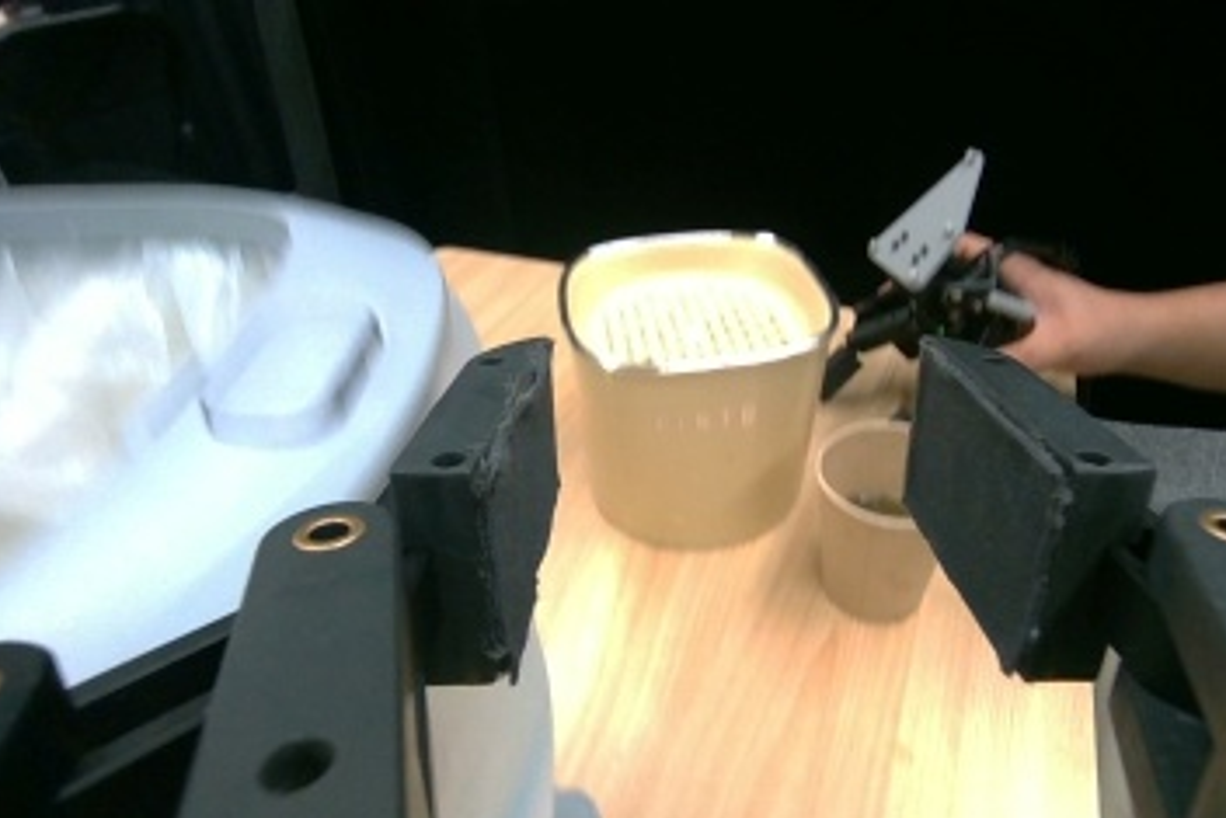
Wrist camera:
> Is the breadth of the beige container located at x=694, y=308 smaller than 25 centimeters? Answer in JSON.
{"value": true}
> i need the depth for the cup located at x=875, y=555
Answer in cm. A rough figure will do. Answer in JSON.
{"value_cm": 35}
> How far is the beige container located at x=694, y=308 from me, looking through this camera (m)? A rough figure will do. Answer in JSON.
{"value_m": 0.44}
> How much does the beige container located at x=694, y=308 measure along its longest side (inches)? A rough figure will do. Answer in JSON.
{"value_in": 7}
